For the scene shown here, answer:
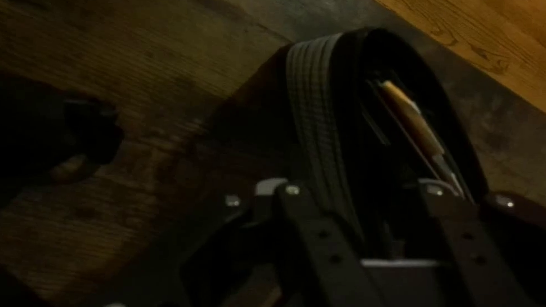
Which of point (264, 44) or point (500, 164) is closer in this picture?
point (264, 44)

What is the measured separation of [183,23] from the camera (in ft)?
0.695

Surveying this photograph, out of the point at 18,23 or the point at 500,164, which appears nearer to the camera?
the point at 18,23

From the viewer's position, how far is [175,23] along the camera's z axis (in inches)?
8.28

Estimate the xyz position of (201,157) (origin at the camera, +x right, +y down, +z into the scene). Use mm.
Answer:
(-39, 2, 224)

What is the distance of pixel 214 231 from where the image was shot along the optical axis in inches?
4.15

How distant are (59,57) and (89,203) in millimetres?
72

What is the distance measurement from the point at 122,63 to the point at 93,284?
0.114 metres

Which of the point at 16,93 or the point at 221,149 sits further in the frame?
the point at 221,149

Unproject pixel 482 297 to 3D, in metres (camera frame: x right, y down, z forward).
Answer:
(0.038, 0.026, 0.076)

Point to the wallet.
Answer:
[316, 106]

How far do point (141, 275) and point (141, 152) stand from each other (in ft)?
0.430

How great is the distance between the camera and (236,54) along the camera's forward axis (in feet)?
0.737

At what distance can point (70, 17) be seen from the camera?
0.192m

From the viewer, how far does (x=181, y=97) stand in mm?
216

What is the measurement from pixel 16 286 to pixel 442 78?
0.915 ft

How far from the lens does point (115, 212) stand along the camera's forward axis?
21.0 centimetres

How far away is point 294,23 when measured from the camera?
235 millimetres
